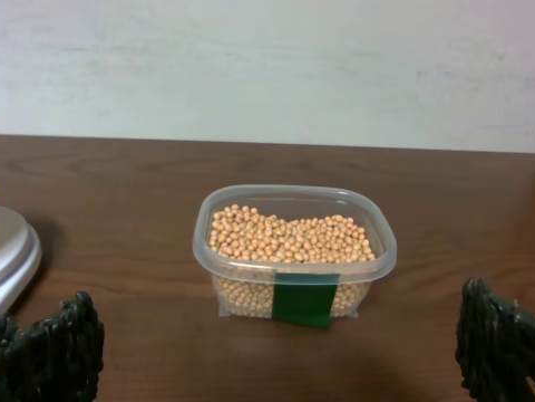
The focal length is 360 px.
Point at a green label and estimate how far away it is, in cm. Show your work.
Pixel: (301, 300)
Edges: (274, 294), (332, 301)
Apparent size = sqrt((332 - 274)^2 + (301 - 294)^2) = 58 px
Physical size: about 4.5 cm
Distance = focal length * physical size / apparent size = 360 * 4.5 / 58 = 27.9 cm
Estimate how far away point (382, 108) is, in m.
0.60
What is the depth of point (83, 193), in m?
0.46
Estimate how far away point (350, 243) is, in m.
0.32
